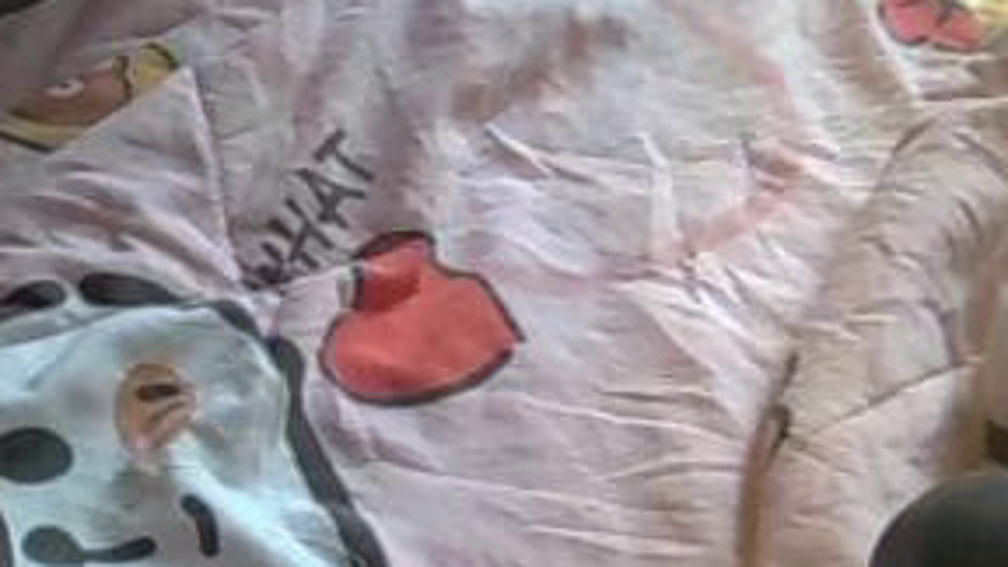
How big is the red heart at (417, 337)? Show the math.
True size: about 4.6 cm
Edges: (354, 295), (482, 381)
Size in pixels = sqrt((482 - 354)^2 + (381 - 295)^2) = 154 px
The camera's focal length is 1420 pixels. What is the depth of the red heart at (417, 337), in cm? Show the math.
Depth = focal length * true size / size in pixels = 1420 * 4.6 / 154 = 42.4 cm
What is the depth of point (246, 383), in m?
0.392
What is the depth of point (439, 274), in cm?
42.5
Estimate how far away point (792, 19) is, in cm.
50.1
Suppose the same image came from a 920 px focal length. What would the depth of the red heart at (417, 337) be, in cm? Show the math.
Depth = focal length * true size / size in pixels = 920 * 4.6 / 154 = 27.5 cm
